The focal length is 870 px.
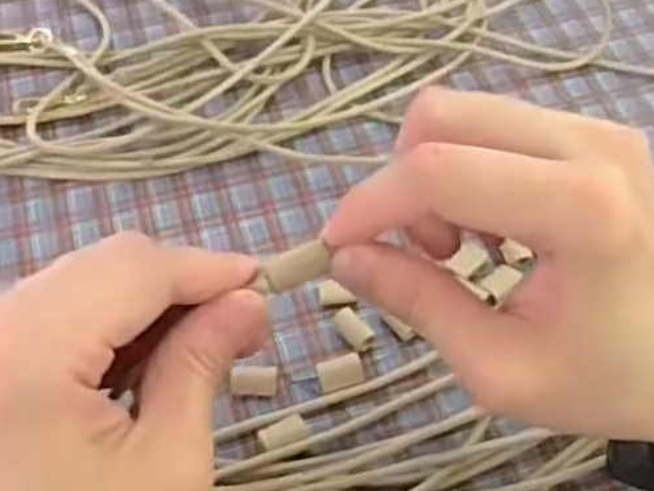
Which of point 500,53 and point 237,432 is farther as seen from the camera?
point 500,53

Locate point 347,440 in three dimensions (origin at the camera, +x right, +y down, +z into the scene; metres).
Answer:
(0.009, 0.085, 0.378)

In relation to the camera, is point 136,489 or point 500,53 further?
point 500,53

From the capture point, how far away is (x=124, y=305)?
0.778 feet

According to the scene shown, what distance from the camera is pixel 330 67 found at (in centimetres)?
51.9

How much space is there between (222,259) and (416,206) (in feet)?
0.201

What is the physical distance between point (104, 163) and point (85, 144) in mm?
15

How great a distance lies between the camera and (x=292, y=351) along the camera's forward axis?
0.405 m

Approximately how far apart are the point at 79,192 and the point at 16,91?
9.2 cm

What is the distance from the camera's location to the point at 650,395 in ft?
0.818

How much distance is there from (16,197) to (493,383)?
309 millimetres

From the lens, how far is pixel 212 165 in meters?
0.476

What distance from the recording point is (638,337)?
0.244 meters

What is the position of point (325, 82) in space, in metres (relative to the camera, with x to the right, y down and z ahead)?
(-0.001, -0.094, 0.511)

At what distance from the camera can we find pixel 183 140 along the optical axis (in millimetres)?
479

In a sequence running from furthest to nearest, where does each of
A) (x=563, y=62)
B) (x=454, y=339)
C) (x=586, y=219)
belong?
(x=563, y=62)
(x=454, y=339)
(x=586, y=219)

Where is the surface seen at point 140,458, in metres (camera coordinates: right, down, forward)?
(-0.050, 0.057, 0.234)

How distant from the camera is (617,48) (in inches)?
20.61

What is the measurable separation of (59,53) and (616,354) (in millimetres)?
392

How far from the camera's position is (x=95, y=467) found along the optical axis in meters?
0.226

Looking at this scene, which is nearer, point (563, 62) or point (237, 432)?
point (237, 432)

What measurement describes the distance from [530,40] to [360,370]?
25.0cm

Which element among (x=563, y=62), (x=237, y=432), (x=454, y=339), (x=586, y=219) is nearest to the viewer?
(x=586, y=219)
